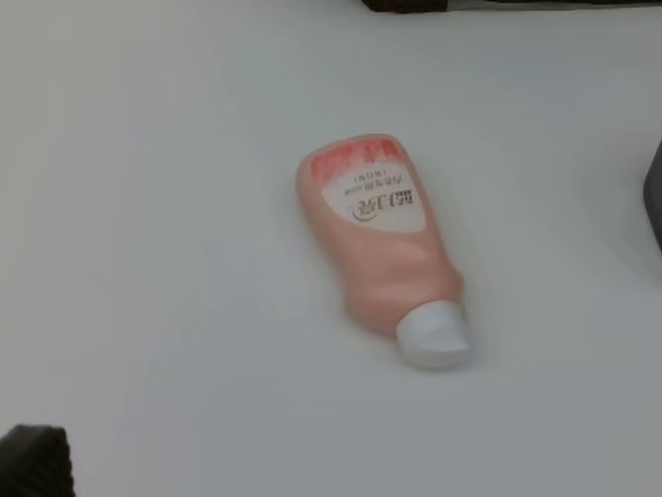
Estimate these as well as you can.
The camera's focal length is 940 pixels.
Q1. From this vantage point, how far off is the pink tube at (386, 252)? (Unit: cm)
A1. It's roughly 39.8 cm from the lens.

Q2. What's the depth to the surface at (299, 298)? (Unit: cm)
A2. I'd estimate 41.8 cm.

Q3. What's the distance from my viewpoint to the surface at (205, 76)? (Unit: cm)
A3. 49.5 cm or so.

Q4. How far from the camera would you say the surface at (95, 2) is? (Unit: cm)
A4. The camera is 52.5 cm from the surface at (95, 2).

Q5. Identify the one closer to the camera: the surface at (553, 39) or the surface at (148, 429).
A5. Should be the surface at (148, 429).

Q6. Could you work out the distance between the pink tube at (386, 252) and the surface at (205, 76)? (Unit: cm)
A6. It's about 16.1 cm.

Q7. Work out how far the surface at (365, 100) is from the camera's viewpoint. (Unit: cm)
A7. Estimated at 48.7 cm.

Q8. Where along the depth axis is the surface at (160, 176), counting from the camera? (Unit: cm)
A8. It's roughly 45.7 cm from the lens.

